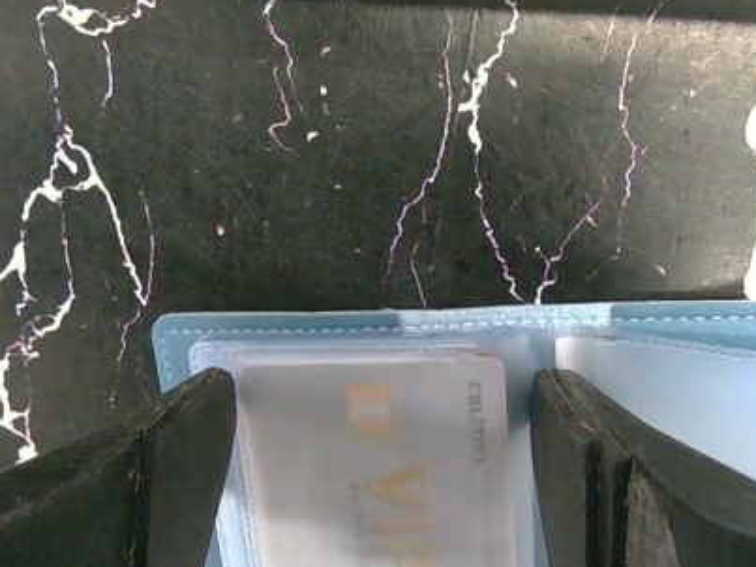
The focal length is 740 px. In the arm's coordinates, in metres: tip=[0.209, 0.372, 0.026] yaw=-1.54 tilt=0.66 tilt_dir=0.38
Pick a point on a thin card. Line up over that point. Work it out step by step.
Thin card: at (376, 460)
Spot straight below the gripper: (381, 383)
Error right in the image ≈ -0.001 m
Error up in the image ≈ -0.017 m
Image right, in the arm's axes = (cos(yaw), sin(yaw)) = (cos(-1.54), sin(-1.54)) = (0.031, -1.000)
Image up, in the arm's axes = (-sin(yaw), cos(yaw)) = (1.000, 0.031)
Move = error right * image right + error up * image up = -0.001 * (0.031, -1.000) + (-0.017) * (1.000, 0.031) = (-0.017, 0.000) m
Target = tip + move = (0.209, 0.372) + (-0.017, 0.000) = (0.192, 0.372) m
Length of the move = sqrt((-0.017)^2 + 0.000^2) = 0.017 m
Lined up before the move (within 0.02 m)? 0.017 < 0.02, so yes
